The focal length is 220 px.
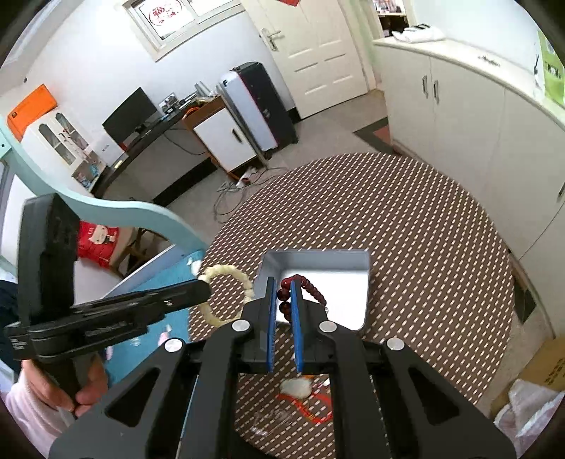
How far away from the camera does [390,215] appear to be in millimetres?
325

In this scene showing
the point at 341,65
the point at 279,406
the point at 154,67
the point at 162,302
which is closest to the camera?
the point at 162,302

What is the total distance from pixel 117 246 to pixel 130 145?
946 mm

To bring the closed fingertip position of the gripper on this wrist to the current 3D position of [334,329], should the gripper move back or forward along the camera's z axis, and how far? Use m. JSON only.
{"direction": "back", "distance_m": 0.052}

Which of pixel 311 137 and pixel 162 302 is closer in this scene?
pixel 162 302

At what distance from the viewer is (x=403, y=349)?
0.200 feet

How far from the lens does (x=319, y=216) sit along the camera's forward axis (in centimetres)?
38.6

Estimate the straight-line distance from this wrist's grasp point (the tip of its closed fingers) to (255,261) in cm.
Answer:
26.4

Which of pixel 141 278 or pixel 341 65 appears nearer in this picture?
pixel 141 278

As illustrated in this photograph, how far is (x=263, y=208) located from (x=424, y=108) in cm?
102.3

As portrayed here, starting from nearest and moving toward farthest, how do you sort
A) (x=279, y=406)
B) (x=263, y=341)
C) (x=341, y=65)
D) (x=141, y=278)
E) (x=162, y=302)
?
1. (x=263, y=341)
2. (x=162, y=302)
3. (x=279, y=406)
4. (x=141, y=278)
5. (x=341, y=65)

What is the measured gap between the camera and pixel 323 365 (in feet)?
0.214

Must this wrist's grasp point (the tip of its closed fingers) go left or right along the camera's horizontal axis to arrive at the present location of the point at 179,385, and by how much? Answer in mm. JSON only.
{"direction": "left", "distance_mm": 35}

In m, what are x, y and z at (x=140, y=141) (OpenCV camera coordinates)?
(-1.144, -0.710, 1.381)

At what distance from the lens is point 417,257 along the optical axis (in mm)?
271

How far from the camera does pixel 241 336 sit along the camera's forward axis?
7.3 centimetres

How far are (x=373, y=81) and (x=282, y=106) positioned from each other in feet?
4.031

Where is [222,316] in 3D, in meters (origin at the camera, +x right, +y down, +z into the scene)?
(-0.104, 0.151, 0.349)

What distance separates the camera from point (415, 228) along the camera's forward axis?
0.295m

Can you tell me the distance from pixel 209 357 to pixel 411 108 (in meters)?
1.332

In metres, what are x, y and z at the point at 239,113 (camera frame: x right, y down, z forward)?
(-0.326, -0.880, 1.468)

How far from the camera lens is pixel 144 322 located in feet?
0.343

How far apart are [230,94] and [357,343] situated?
1.650 meters

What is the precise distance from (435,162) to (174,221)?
1346mm

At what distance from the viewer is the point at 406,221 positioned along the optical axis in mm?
308

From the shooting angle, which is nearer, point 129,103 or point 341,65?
point 129,103

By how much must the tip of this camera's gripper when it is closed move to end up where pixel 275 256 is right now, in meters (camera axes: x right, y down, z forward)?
(-0.011, 0.001, 0.182)
